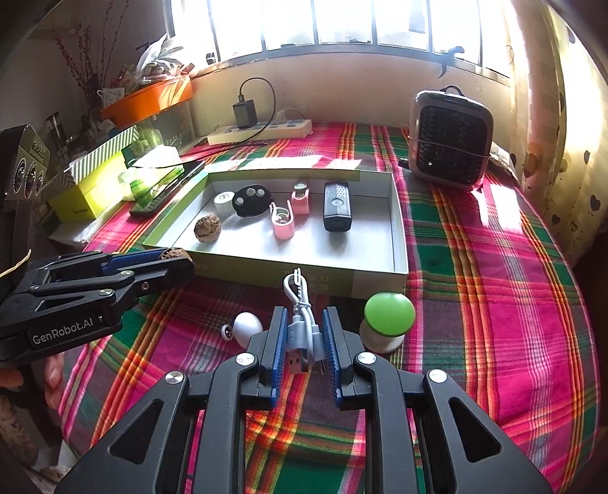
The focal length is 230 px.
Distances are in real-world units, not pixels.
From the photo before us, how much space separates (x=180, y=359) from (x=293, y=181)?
229mm

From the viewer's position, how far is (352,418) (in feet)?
0.384

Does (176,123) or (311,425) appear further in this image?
(176,123)

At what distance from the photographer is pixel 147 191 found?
35.9 cm

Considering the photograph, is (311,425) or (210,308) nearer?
(311,425)

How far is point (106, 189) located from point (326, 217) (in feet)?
1.611

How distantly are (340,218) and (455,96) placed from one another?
230 mm

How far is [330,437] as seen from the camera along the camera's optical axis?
0.109 meters

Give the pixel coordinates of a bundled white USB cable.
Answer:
[301,327]

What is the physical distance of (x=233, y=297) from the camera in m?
0.192

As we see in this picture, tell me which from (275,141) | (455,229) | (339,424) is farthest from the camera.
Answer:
(275,141)

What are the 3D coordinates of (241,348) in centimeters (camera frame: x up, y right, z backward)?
(-6.9, -4.5, -15.8)

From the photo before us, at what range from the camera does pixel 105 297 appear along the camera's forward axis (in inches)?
2.80

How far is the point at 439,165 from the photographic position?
26.0cm

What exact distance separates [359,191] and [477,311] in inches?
7.28

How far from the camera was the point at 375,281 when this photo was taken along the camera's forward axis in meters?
0.155

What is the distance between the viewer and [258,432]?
0.114m

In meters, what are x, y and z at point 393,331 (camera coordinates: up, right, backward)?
(-0.045, 0.054, -0.127)
